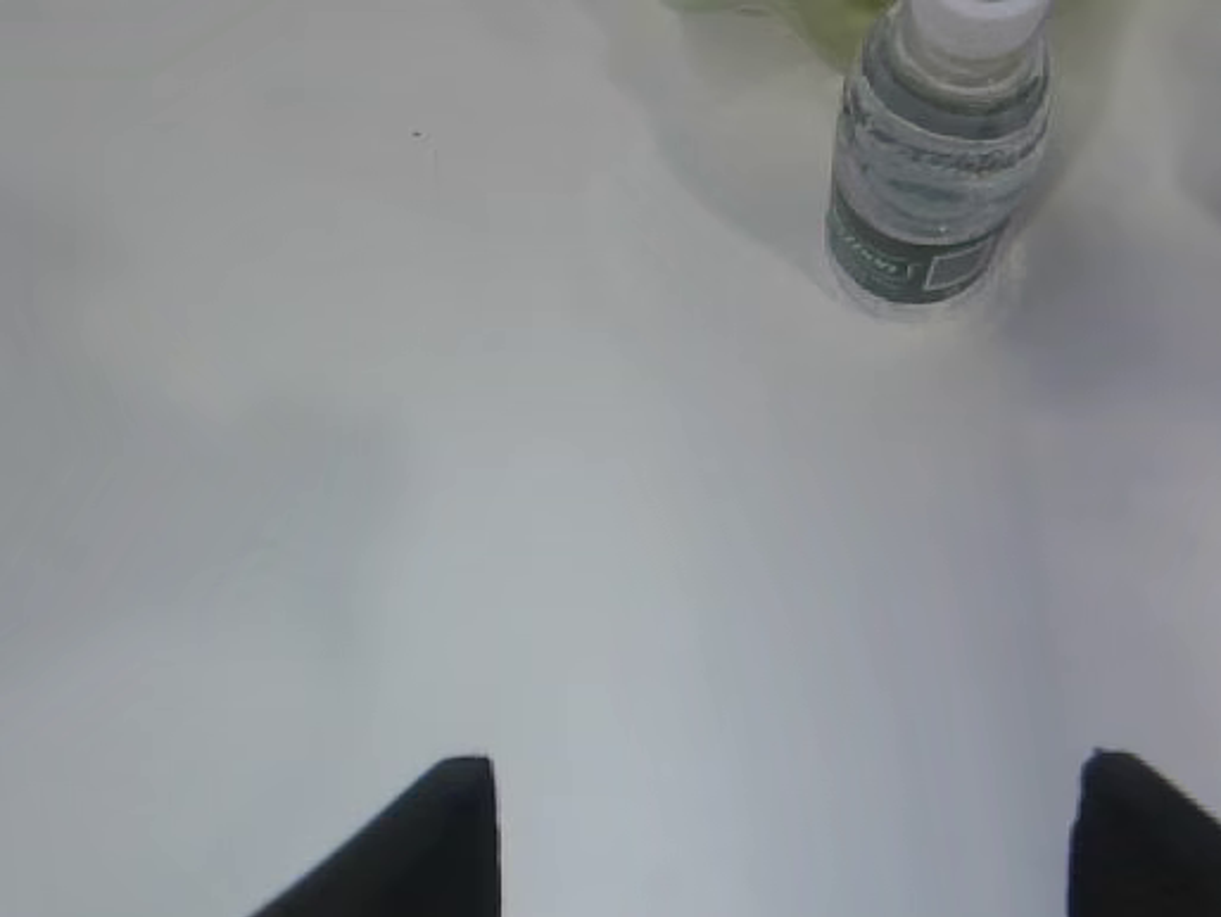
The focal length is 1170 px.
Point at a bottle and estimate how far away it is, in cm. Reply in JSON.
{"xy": [946, 89], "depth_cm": 28.9}
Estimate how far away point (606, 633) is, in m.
0.42
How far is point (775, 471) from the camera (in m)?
0.42
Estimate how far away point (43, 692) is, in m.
0.42
